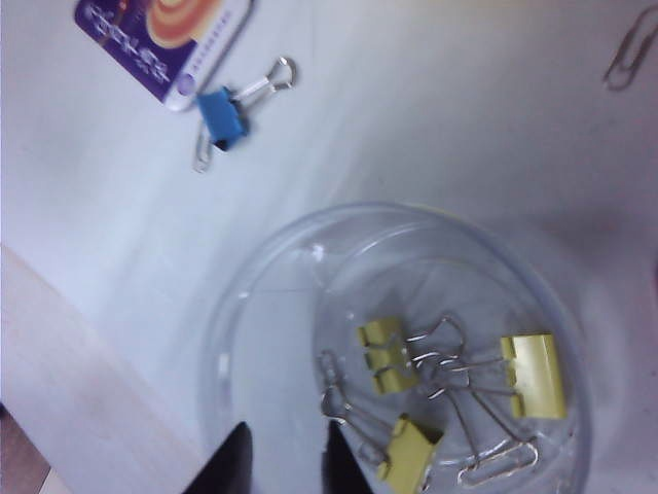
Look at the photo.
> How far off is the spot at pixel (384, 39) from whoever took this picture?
around 19.0 centimetres
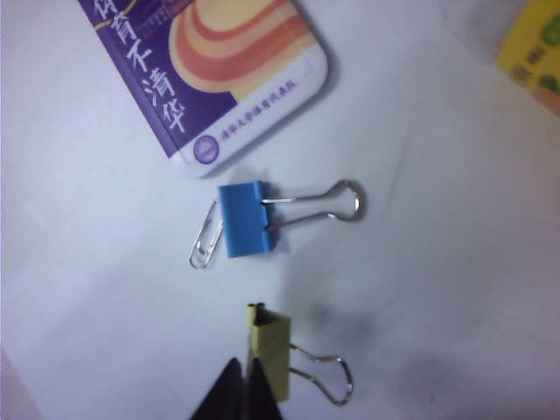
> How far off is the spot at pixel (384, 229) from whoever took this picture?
around 13.2 centimetres
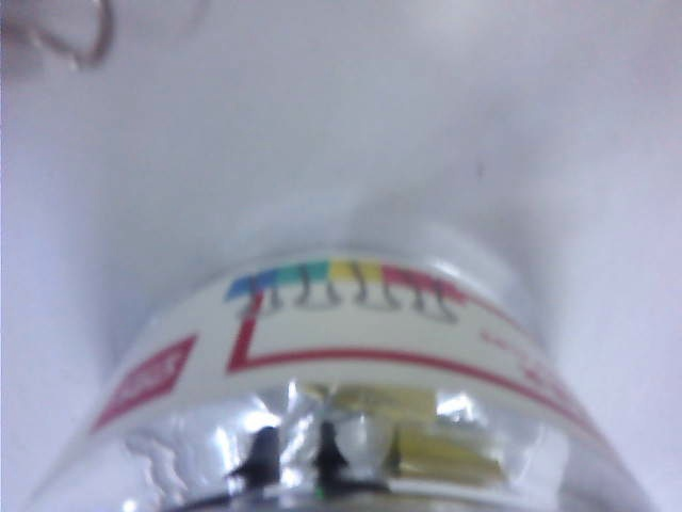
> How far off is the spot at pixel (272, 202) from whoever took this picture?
around 9.4 centimetres
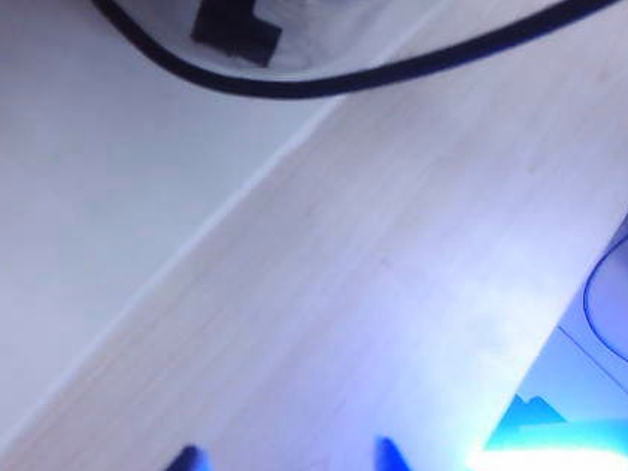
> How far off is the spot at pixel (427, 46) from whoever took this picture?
around 34.0 centimetres
